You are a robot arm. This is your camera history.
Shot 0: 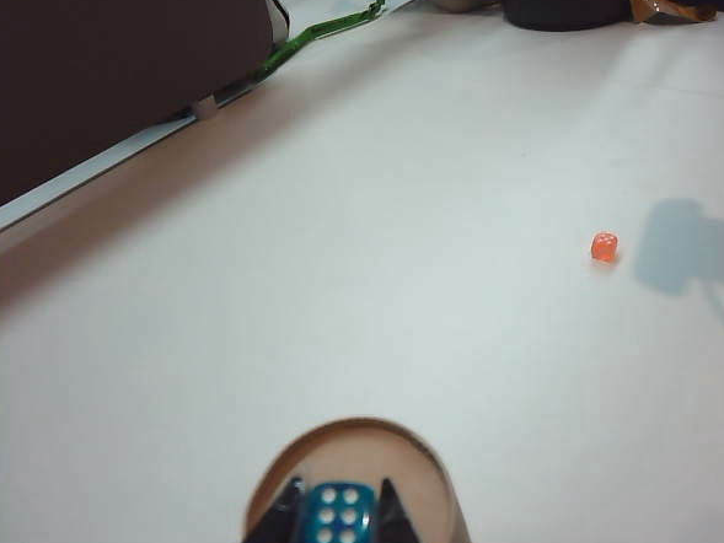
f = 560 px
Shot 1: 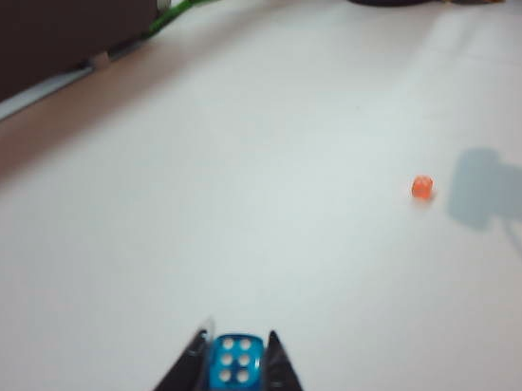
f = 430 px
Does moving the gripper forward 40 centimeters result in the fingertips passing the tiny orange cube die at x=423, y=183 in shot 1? Yes.
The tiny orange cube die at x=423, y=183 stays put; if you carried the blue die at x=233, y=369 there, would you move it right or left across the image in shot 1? Right.
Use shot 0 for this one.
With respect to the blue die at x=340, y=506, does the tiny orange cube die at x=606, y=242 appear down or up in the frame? Up.
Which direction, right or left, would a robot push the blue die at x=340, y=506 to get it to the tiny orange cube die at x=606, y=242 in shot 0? Right.
